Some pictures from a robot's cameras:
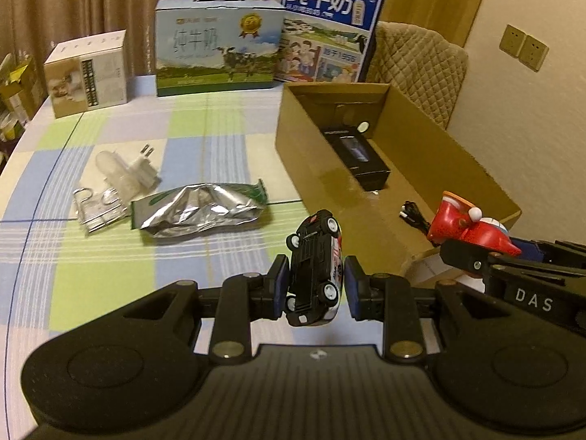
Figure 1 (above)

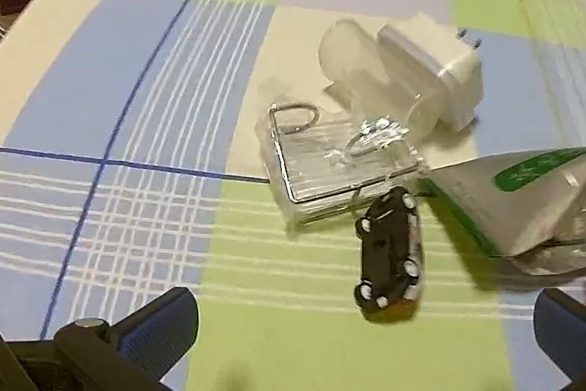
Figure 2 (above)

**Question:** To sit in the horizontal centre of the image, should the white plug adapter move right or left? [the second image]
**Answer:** left

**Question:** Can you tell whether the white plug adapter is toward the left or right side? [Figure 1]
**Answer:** left

